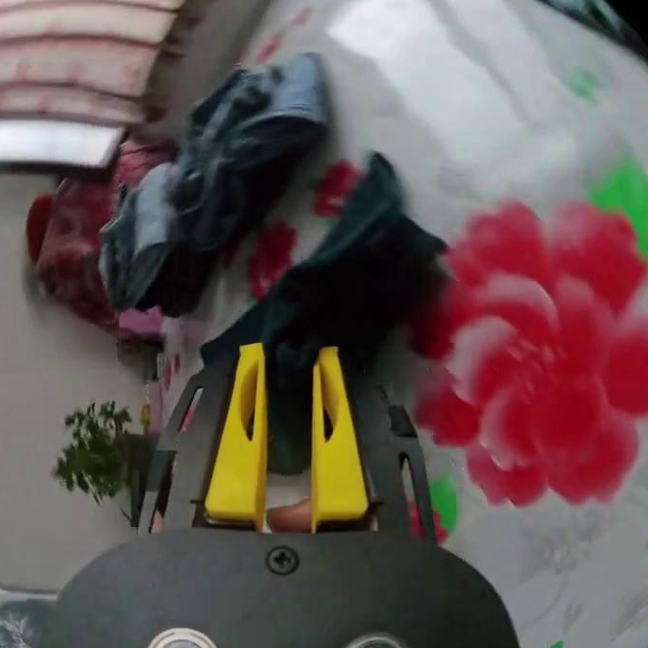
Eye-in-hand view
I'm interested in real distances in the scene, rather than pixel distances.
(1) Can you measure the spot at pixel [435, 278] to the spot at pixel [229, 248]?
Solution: The spot at pixel [435, 278] and the spot at pixel [229, 248] are 0.59 metres apart.
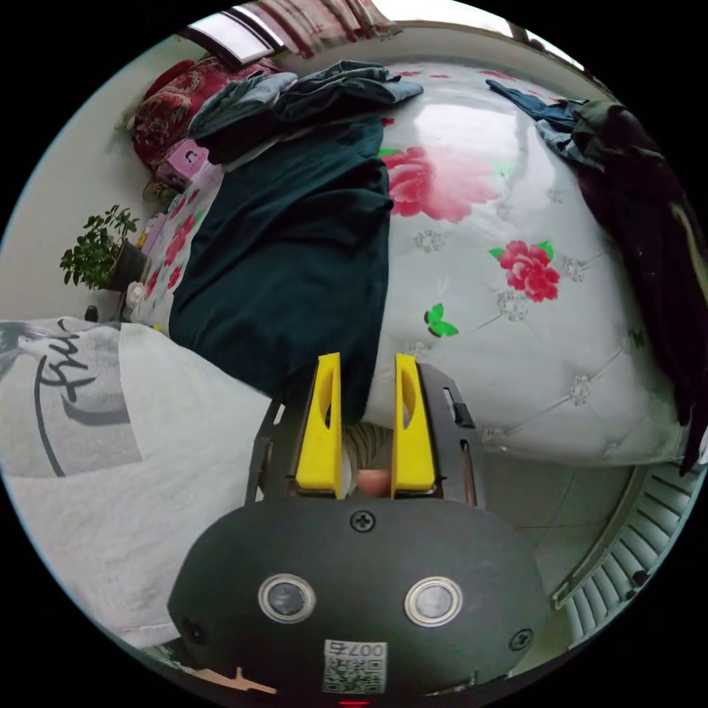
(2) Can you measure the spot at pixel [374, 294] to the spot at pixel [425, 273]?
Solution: The spot at pixel [374, 294] and the spot at pixel [425, 273] are 0.08 metres apart.
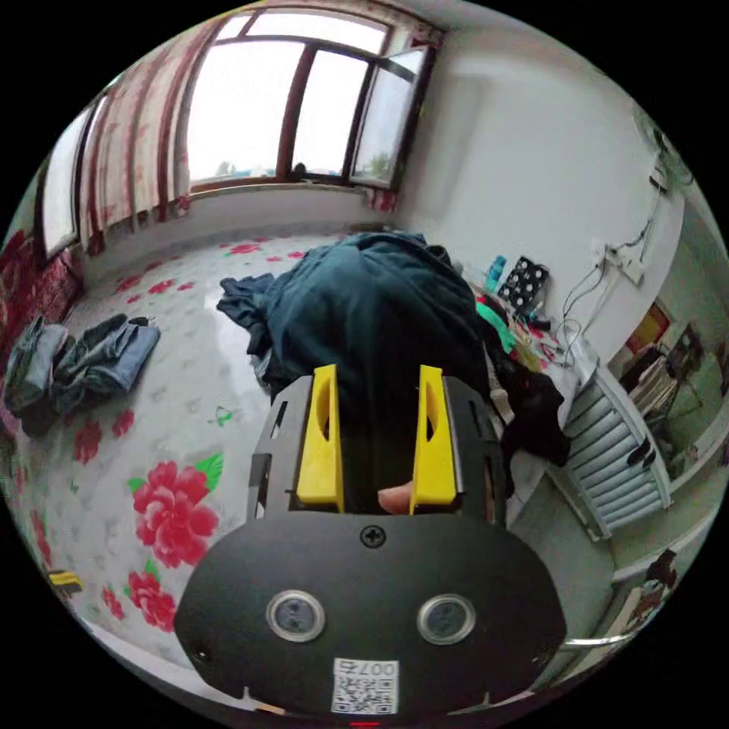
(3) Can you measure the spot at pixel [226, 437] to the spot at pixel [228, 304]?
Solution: The spot at pixel [226, 437] and the spot at pixel [228, 304] are 0.62 metres apart.
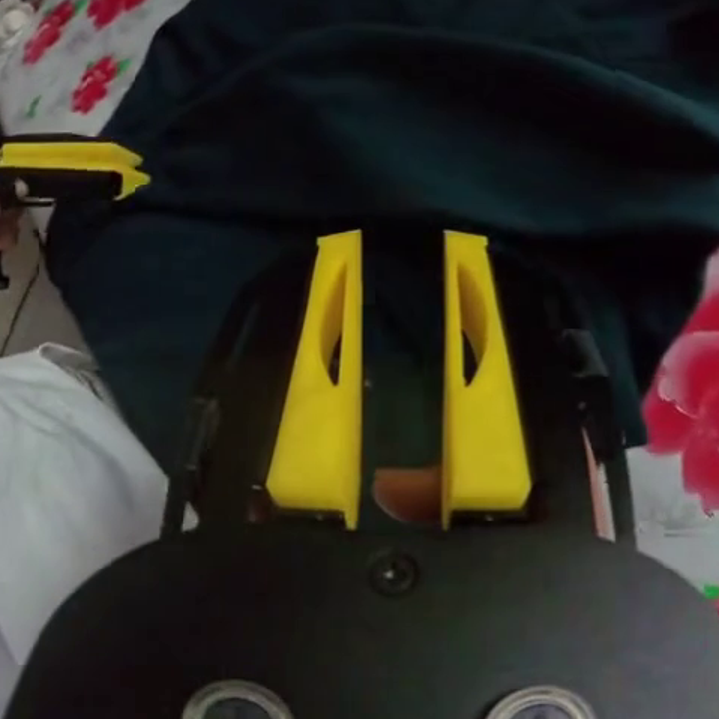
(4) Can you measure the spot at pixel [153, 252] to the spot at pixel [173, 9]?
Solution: The spot at pixel [153, 252] and the spot at pixel [173, 9] are 0.36 metres apart.
